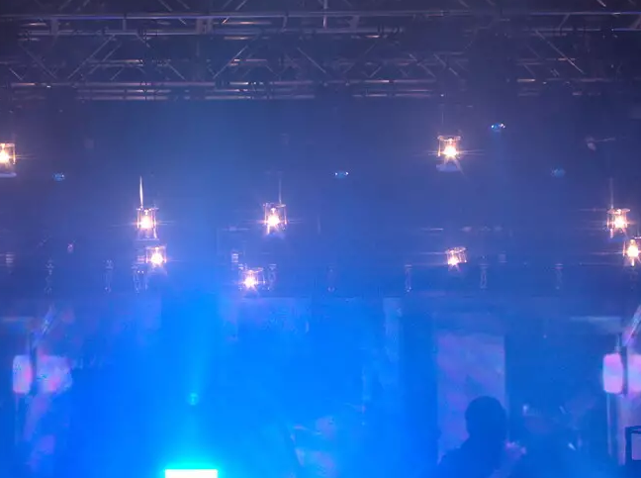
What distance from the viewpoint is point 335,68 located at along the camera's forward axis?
632 inches

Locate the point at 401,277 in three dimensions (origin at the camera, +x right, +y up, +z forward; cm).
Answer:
(100, -49, 1867)

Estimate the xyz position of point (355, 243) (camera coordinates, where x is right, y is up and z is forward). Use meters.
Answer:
(0.43, -0.06, 18.46)

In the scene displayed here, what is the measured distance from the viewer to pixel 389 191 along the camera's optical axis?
60.8 ft

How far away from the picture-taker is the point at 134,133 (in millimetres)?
17504

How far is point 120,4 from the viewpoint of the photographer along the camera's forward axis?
1460 centimetres

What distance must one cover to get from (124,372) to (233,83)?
4242 mm

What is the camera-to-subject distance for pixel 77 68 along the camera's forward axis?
15.4 meters

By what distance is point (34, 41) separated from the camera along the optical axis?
51.0ft

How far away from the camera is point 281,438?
60.0ft

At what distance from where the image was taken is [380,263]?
60.9 feet

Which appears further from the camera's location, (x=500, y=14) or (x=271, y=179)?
(x=271, y=179)

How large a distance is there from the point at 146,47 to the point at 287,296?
4.46 m

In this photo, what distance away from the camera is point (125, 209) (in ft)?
59.1

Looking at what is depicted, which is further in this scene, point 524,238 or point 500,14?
point 524,238

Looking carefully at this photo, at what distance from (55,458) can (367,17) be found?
679 cm

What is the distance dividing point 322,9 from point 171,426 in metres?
6.32

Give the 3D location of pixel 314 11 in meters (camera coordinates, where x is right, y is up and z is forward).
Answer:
(-0.07, 2.15, 14.09)

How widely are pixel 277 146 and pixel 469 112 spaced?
2303 mm

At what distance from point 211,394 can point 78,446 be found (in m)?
1.78
